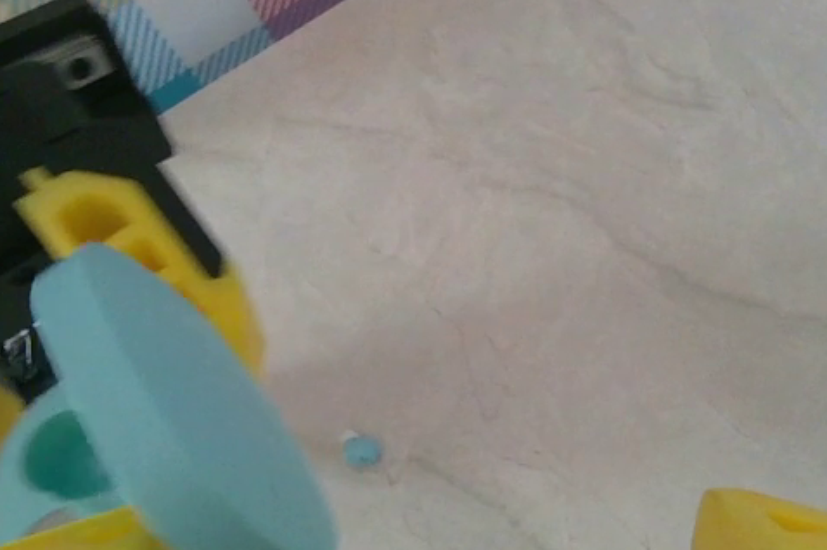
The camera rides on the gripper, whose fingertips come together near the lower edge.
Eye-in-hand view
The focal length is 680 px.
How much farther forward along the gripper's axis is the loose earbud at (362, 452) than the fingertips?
around 0.253 metres
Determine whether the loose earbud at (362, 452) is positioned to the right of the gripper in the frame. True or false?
false
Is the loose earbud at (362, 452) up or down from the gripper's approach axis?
down
